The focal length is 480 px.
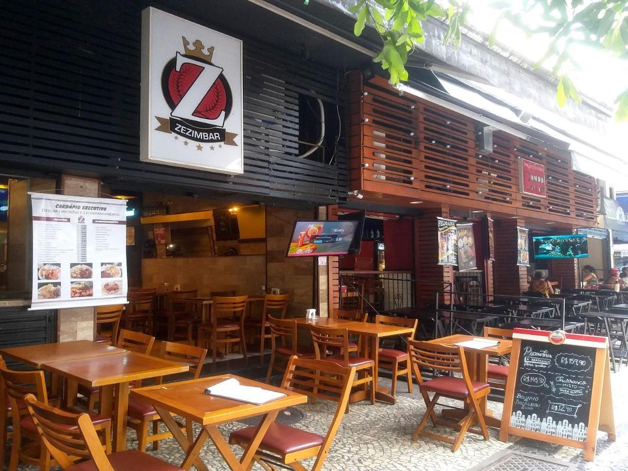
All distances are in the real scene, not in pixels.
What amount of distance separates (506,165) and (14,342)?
29.6 ft

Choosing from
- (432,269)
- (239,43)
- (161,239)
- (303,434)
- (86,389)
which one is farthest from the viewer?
(161,239)

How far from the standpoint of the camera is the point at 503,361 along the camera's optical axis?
7133 mm

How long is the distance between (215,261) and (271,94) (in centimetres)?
397

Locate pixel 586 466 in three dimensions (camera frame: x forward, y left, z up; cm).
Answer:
(361, -204, -172)

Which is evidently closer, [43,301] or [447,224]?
[43,301]

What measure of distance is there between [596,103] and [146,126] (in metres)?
6.98

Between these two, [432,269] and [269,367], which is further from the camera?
[432,269]

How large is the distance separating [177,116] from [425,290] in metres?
5.78

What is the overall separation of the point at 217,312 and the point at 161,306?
1449 millimetres

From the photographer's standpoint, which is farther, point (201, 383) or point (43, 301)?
point (43, 301)

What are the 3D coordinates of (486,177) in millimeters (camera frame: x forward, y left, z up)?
(9297, -3315, 1112)

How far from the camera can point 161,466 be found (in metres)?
2.34

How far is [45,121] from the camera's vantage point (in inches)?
165

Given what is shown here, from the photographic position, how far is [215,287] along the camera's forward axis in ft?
29.5

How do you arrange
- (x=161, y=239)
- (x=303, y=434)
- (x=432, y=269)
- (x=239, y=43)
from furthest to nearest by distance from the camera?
(x=161, y=239)
(x=432, y=269)
(x=239, y=43)
(x=303, y=434)

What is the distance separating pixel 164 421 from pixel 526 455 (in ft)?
9.30

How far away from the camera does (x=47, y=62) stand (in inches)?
167

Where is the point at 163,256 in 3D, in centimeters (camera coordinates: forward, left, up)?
(1038, 324, -45)

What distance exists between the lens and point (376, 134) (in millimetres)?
7043

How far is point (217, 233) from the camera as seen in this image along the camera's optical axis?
9.27 meters

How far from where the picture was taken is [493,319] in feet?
26.9

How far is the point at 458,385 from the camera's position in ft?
13.5
